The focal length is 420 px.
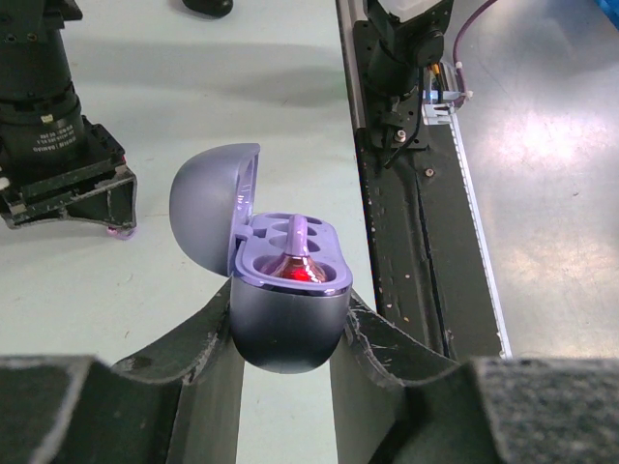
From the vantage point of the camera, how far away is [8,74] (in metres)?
0.249

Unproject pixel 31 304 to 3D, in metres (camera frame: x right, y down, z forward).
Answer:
(-0.261, 0.068, 0.379)

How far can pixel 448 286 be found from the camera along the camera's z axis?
44.1cm

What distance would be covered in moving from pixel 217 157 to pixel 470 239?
421mm

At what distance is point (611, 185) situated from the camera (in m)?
0.524

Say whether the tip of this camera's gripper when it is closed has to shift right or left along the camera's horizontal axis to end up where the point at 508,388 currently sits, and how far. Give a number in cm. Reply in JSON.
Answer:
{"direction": "right", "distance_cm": 2.2}

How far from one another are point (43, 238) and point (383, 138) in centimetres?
38.0

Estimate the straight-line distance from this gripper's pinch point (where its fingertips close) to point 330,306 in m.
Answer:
0.061

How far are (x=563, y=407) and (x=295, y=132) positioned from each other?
1.568ft

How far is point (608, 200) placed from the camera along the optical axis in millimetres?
514

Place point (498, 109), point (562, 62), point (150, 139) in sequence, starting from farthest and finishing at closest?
point (562, 62) → point (498, 109) → point (150, 139)

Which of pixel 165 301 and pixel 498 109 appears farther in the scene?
pixel 498 109

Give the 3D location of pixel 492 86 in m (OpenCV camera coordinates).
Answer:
(0.242, -0.193, 0.557)

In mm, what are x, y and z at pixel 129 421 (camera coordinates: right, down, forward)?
(-13, 14, 30)

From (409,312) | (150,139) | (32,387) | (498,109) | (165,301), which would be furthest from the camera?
(498,109)

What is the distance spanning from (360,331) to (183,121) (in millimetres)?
440

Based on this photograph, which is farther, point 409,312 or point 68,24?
point 68,24

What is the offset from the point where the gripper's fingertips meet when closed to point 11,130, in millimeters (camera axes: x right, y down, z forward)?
(-197, -88, 125)

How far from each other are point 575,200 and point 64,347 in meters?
0.579

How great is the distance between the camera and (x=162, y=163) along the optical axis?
0.451 m

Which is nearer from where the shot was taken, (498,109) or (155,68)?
(155,68)

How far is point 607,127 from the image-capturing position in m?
0.559

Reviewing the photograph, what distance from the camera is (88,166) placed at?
0.310 meters

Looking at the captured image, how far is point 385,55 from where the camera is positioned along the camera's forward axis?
466 mm

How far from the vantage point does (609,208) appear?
0.510 meters

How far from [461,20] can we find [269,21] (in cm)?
27.4

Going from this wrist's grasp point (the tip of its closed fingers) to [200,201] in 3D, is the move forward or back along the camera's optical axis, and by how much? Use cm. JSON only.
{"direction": "back", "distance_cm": 6.3}
